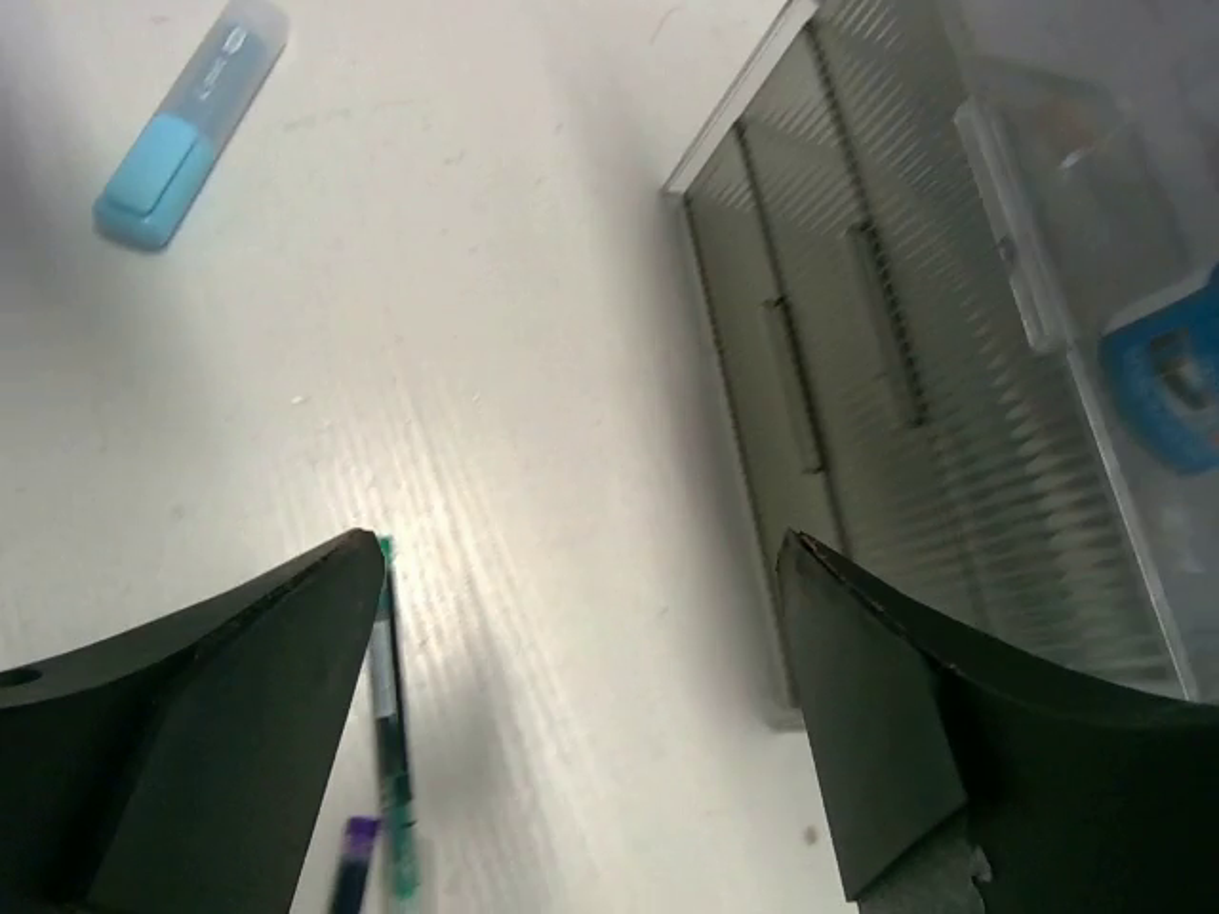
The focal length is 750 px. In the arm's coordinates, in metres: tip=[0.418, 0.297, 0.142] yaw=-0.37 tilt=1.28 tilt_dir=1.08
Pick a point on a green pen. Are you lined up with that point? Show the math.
Green pen: at (408, 874)
Spot straight below the gripper: (456, 637)
Offset right in the image ≈ -0.009 m
Offset up in the image ≈ -0.074 m
Image right, in the arm's axes = (cos(yaw), sin(yaw)) = (cos(-0.37), sin(-0.37)) = (0.932, -0.362)
Image up, in the arm's axes = (-sin(yaw), cos(yaw)) = (0.362, 0.932)
Move = offset right · image right + offset up · image up = -0.009 · (0.932, -0.362) + (-0.074) · (0.362, 0.932) = (-0.035, -0.066) m
New position = tip + move = (0.418, 0.297) + (-0.035, -0.066) = (0.383, 0.231) m
Length of the move = √((-0.035)² + (-0.066)²) = 0.075 m
Lined up (within 0.02 m)? 0.075 ≥ 0.02, so no
